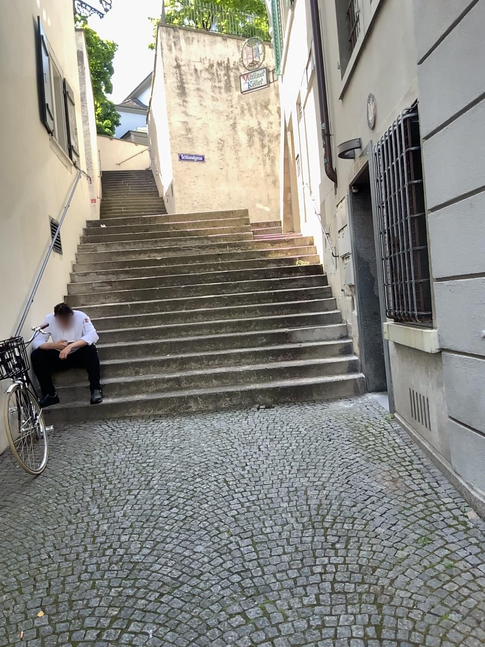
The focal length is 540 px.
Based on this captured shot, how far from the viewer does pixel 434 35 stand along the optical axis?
2828 millimetres

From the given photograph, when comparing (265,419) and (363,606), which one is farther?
(265,419)

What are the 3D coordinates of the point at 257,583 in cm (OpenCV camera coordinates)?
(6, 117, 241)

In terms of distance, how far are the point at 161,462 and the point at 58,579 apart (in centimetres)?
146

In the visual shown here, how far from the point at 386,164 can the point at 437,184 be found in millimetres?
851

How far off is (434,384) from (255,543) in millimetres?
1465

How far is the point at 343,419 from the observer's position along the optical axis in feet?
15.2

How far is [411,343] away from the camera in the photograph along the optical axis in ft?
11.8

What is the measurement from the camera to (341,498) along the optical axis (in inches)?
124

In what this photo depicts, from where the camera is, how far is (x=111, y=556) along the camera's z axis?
9.03 ft

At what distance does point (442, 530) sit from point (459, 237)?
1476 mm

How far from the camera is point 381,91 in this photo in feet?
12.9

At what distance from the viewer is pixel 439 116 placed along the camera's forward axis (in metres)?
2.81

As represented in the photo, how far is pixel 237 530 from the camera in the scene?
290 centimetres

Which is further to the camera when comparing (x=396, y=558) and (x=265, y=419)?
(x=265, y=419)

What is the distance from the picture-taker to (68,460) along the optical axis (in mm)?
4184

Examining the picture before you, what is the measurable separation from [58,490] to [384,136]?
10.8 ft

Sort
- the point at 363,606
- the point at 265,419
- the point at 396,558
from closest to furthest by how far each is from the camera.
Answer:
the point at 363,606 < the point at 396,558 < the point at 265,419

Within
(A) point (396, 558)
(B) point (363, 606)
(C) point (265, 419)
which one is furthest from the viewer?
(C) point (265, 419)

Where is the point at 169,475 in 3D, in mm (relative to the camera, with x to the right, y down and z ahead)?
(-516, 1067, 3752)

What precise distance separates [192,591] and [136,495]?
3.80 feet

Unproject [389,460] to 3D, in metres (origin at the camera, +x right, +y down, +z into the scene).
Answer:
(0.98, 0.93, 3.64)
